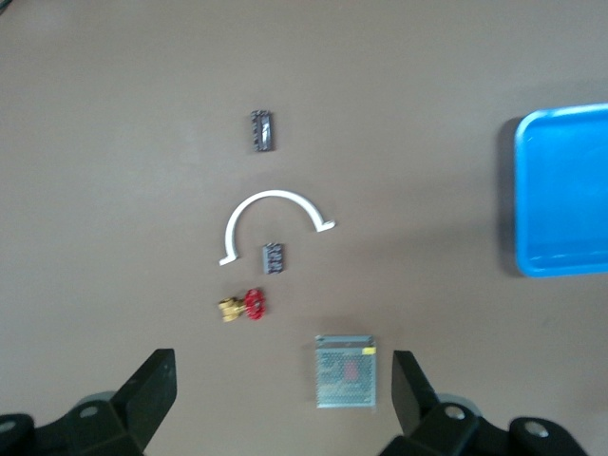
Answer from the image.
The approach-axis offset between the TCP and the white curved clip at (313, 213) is 17 inches.
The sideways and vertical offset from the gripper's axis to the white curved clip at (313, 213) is 1 inch right and 2 inches up.
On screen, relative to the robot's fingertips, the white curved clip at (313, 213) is higher.
